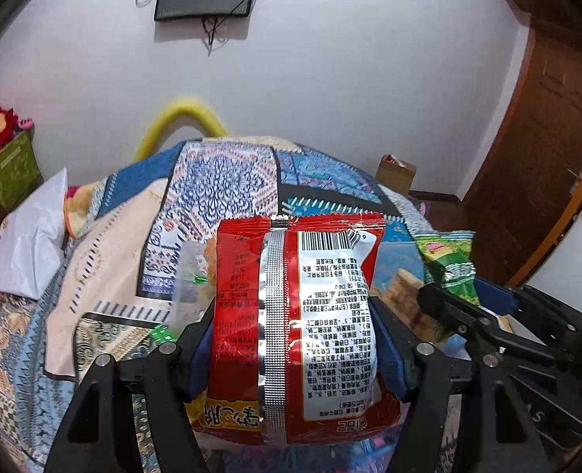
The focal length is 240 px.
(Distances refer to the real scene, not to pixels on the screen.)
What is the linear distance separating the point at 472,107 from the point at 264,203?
1787 millimetres

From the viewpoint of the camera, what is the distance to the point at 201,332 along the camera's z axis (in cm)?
8.4

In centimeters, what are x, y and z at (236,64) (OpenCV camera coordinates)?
(-24.5, -75.1, 84.1)

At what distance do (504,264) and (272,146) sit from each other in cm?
186.4

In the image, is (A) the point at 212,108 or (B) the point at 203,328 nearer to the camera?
(B) the point at 203,328

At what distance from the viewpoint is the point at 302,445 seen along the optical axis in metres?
0.07

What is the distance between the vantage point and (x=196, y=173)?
0.33 meters

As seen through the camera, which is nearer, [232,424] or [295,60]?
[232,424]

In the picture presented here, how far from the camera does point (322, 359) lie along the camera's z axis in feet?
0.25

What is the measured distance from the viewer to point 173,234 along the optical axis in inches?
10.29

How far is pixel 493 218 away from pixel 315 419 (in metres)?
2.08

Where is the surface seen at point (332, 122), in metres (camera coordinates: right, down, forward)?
(0.215, -0.595, 1.149)

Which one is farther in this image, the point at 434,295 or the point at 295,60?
the point at 295,60

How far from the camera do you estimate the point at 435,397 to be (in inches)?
1.86

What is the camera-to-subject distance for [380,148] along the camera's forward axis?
51.92 inches

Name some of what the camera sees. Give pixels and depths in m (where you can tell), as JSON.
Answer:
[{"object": "red snack packet", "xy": [297, 319], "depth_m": 0.084}, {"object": "green packet", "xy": [450, 268], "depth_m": 0.118}, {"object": "white bag", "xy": [31, 240]}]

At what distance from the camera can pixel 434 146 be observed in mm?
1368

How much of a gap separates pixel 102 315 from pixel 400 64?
1464mm
